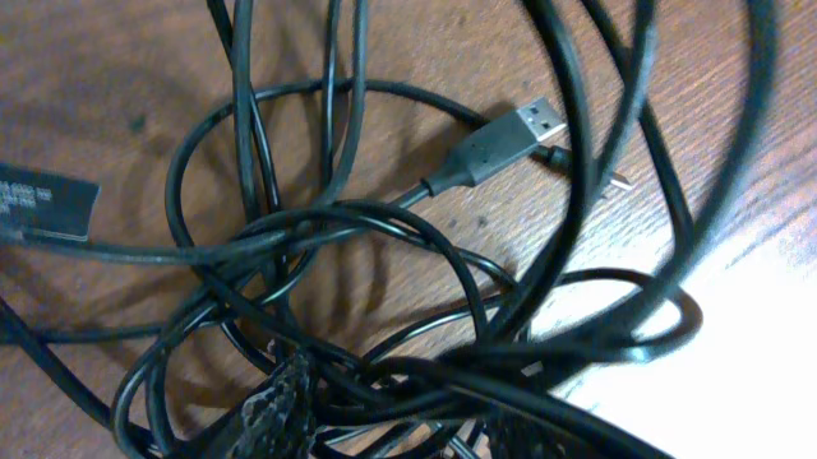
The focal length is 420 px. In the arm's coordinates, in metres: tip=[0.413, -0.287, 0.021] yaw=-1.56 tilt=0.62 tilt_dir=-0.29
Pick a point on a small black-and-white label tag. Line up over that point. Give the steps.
Small black-and-white label tag: pixel (46, 199)
Spot straight below the gripper: (386, 356)
Gap right in the image ≈ -0.090 m
Gap up in the image ≈ 0.042 m
Image right, in the arm's axes = (cos(yaw), sin(yaw)) = (cos(-1.56), sin(-1.56)) = (0.011, -1.000)
Image up, in the arm's axes = (-sin(yaw), cos(yaw)) = (1.000, 0.011)
Move = gap right · image right + gap up · image up = -0.090 · (0.011, -1.000) + 0.042 · (1.000, 0.011) = (0.041, 0.090) m
Goal = tip + move = (0.413, -0.287) + (0.041, 0.090) = (0.454, -0.197) m
Length of the move = √(0.041² + 0.090²) = 0.099 m
Already lined up (within 0.02 m)? 0.099 ≥ 0.02, so no
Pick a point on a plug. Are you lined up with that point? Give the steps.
Plug: pixel (506, 139)
Spot straight below the gripper: (386, 356)
Gap right in the image ≈ 0.037 m
Gap up in the image ≈ 0.067 m
Image right, in the arm's axes = (cos(yaw), sin(yaw)) = (cos(-1.56), sin(-1.56)) = (0.011, -1.000)
Image up, in the arm's axes = (-sin(yaw), cos(yaw)) = (1.000, 0.011)
Move = gap right · image right + gap up · image up = 0.037 · (0.011, -1.000) + 0.067 · (1.000, 0.011) = (0.067, -0.036) m
Goal = tip + move = (0.413, -0.287) + (0.067, -0.036) = (0.480, -0.323) m
Length of the move = √(0.067² + (-0.036)²) = 0.076 m
Lined up (within 0.02 m)? 0.076 ≥ 0.02, so no
